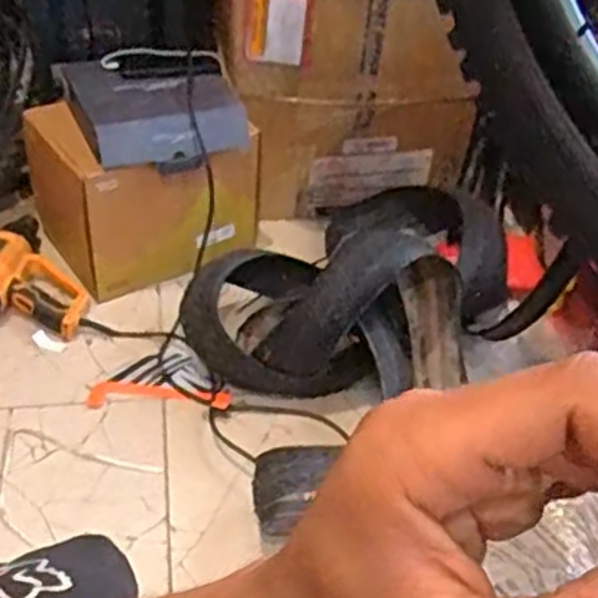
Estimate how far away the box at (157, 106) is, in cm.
134.7
